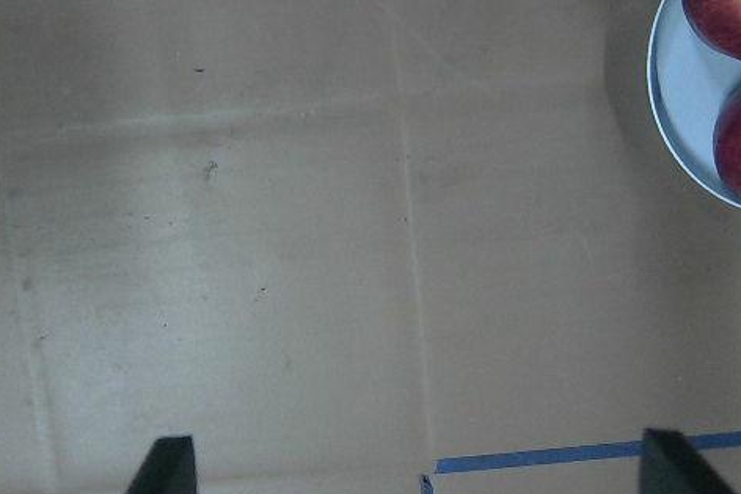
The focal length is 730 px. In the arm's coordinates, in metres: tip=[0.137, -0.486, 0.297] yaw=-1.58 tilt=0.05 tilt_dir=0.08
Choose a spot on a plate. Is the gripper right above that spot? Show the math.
Plate: at (689, 74)
Where the gripper would land: (385, 257)
Error right in the image ≈ 0.184 m
Error up in the image ≈ 0.108 m
Image right, in the arm's axes = (cos(yaw), sin(yaw)) = (cos(-1.58), sin(-1.58)) = (-0.009, -1.000)
Image up, in the arm's axes = (-sin(yaw), cos(yaw)) = (1.000, -0.009)
Move = error right * image right + error up * image up = 0.184 * (-0.009, -1.000) + 0.108 * (1.000, -0.009) = (0.106, -0.185) m
Target = tip + move = (0.137, -0.486) + (0.106, -0.185) = (0.243, -0.671) m
Length of the move = sqrt(0.106^2 + (-0.185)^2) = 0.213 m
Lined up (within 0.02 m)? 0.213 >= 0.02, so no
